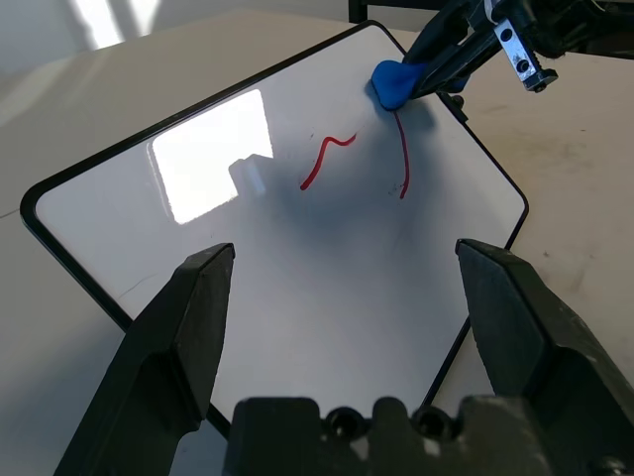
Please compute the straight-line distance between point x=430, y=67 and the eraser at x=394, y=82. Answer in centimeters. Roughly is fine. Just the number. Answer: 3
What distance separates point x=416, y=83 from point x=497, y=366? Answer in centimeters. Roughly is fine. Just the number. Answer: 25
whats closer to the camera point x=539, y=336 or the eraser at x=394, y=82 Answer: point x=539, y=336
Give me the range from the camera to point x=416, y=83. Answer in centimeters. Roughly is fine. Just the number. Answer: 29
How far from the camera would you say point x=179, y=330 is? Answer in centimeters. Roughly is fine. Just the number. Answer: 8
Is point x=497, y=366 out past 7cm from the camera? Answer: yes
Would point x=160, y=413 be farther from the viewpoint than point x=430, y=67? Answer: no
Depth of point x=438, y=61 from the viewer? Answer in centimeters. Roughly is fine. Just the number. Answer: 28
